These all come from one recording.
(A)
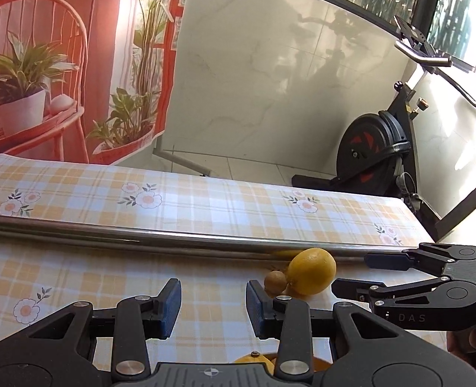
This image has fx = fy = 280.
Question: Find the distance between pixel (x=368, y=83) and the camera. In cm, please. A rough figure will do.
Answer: Approximately 143 centimetres.

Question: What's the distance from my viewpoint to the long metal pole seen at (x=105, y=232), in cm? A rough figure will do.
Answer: Approximately 29 centimetres.

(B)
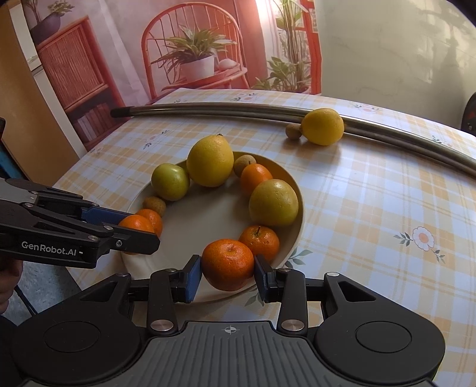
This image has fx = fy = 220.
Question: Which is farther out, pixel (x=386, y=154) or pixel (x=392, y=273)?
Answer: Pixel (x=386, y=154).

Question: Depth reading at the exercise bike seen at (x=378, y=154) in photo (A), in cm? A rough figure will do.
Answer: Approximately 116 centimetres.

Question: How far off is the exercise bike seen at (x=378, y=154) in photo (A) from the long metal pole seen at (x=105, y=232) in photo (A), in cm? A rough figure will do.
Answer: Approximately 120 centimetres.

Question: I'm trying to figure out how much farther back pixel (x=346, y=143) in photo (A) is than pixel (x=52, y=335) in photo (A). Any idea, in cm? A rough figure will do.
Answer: Approximately 135 centimetres.

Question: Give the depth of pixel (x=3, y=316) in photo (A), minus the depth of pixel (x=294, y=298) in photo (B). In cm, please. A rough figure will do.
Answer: 11 centimetres.

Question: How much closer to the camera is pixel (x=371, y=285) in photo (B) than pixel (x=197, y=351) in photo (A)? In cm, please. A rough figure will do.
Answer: 8 centimetres.

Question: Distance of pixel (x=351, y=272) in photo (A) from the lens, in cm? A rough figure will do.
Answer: Approximately 38 centimetres.

